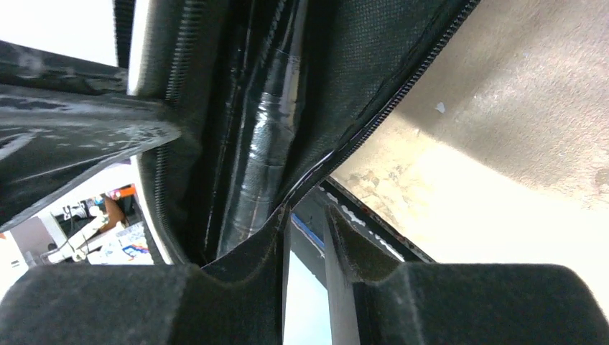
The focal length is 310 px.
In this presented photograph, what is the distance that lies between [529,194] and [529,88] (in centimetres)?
5.1

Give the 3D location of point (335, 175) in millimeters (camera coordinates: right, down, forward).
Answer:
(21, -2, 261)

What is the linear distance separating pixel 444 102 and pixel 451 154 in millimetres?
29

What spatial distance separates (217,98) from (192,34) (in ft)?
0.108

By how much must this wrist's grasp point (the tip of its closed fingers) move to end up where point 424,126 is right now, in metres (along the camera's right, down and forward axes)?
(0.068, -0.045, 0.032)

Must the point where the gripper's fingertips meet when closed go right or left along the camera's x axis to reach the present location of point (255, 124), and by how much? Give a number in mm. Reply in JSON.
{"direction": "left", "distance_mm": 21}

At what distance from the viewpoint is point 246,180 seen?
141mm

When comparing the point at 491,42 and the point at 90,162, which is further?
the point at 491,42

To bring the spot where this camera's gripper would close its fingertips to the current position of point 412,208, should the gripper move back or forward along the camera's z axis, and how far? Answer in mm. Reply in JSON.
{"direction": "forward", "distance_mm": 60}

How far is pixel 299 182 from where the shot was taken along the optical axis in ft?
0.486

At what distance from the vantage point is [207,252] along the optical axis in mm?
164

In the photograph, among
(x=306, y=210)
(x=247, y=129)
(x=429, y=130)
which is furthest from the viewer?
(x=306, y=210)

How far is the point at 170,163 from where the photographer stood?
11.9 centimetres

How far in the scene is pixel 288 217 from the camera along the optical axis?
14.1 cm

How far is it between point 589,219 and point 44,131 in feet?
0.662

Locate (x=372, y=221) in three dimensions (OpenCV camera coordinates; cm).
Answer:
(4.9, 3.4, 24.6)

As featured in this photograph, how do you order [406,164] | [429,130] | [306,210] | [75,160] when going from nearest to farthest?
[75,160] → [429,130] → [406,164] → [306,210]

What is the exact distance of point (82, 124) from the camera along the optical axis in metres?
0.082

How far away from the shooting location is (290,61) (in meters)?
0.119

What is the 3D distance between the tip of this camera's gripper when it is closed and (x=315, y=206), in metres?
0.144

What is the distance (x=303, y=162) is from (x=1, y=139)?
10.0cm

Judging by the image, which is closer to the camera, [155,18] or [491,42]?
[155,18]

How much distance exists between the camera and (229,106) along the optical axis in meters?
0.125

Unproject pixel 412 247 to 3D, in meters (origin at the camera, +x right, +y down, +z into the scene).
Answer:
(0.073, 0.050, 0.223)

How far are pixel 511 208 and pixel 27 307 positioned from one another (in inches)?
7.24

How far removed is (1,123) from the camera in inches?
2.89

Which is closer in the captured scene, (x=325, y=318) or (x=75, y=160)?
(x=75, y=160)
